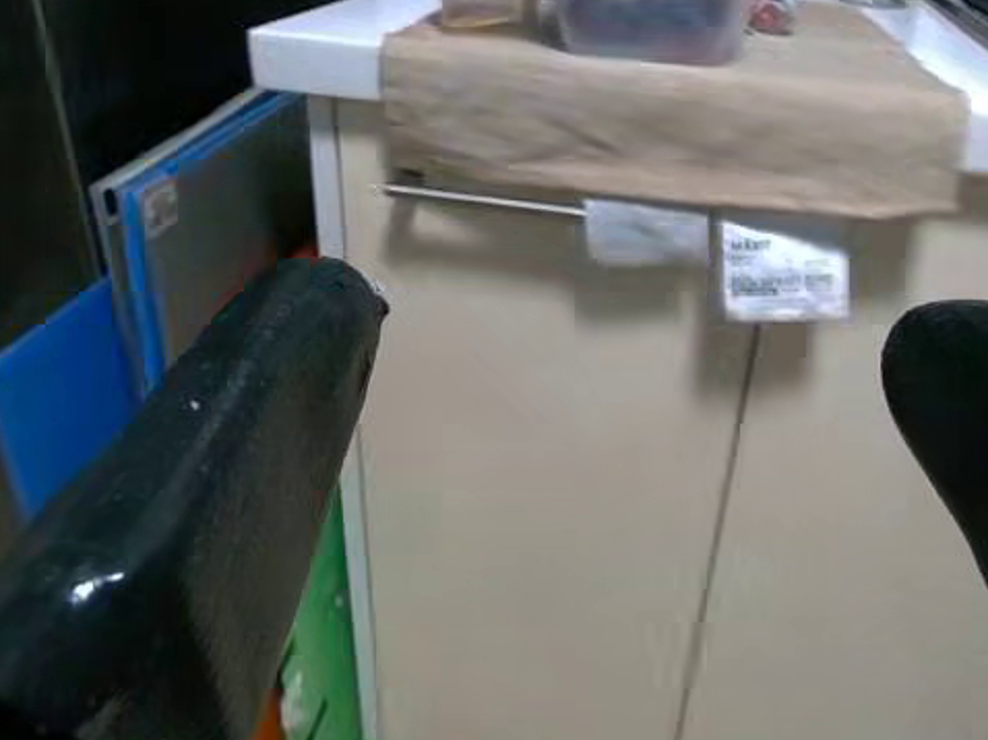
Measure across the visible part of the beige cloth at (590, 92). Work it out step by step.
True size ≈ 33.7 cm
Opposite edges: (381, 77), (966, 120)
Apparent size = sqrt((966 - 381)^2 + (120 - 77)^2) = 587 px
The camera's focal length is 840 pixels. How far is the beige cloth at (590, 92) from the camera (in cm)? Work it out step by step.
Depth = focal length * true size / apparent size = 840 * 33.7 / 587 = 48.2 cm
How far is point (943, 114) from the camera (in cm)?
45.9
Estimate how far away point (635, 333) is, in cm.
57.2
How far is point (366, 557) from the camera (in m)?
0.72
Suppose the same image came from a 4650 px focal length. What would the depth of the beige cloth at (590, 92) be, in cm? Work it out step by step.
Depth = focal length * true size / apparent size = 4650 * 33.7 / 587 = 267.0 cm
